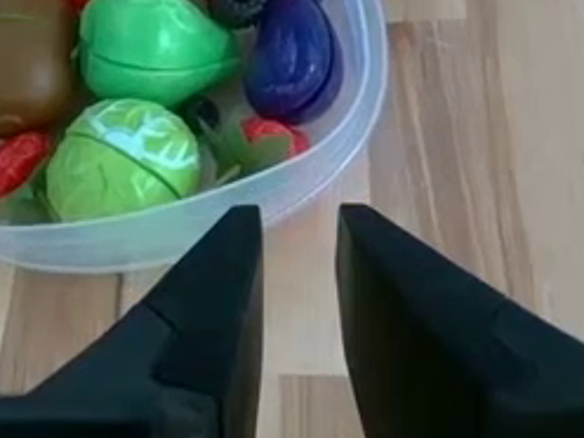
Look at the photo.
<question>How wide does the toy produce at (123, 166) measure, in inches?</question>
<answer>2.0 inches.</answer>
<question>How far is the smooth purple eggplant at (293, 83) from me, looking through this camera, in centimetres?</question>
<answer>27.6 centimetres.</answer>
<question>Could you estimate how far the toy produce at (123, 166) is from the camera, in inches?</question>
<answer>9.9 inches.</answer>
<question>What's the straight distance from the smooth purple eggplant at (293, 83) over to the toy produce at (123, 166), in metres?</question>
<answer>0.068 metres.</answer>
